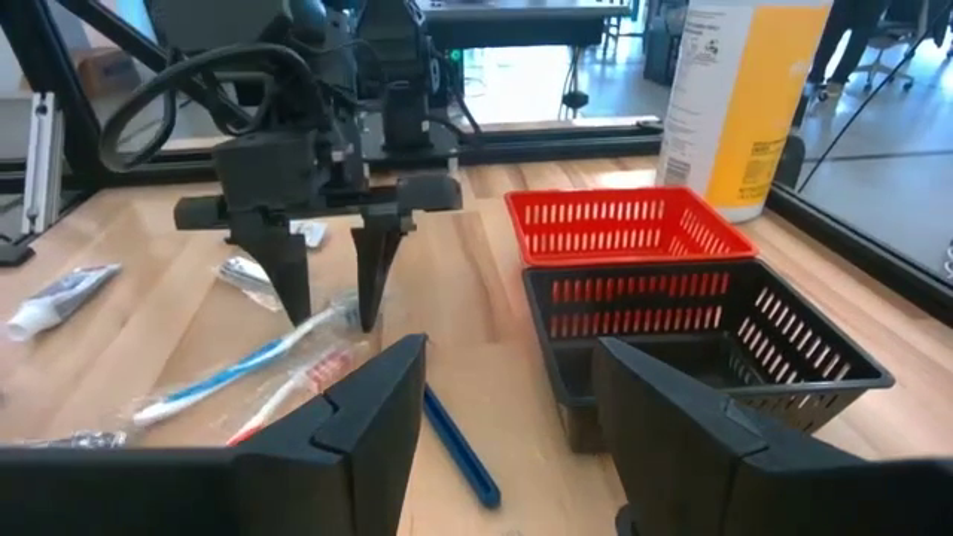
(1) Is the red bin at pixel (626, 231) closer to the left or right edge of the photo? Answer in JSON.
Solution: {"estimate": "right"}
(2) If I poke the red bin at pixel (626, 231) on its left side, will it slide toward the centre of the photo? Answer in JSON.
Solution: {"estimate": "no"}
(3) If only the right half of the picture were kept, would the white-and-yellow container at pixel (745, 97) be cropped out? Answer in JSON.
Solution: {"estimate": "no"}
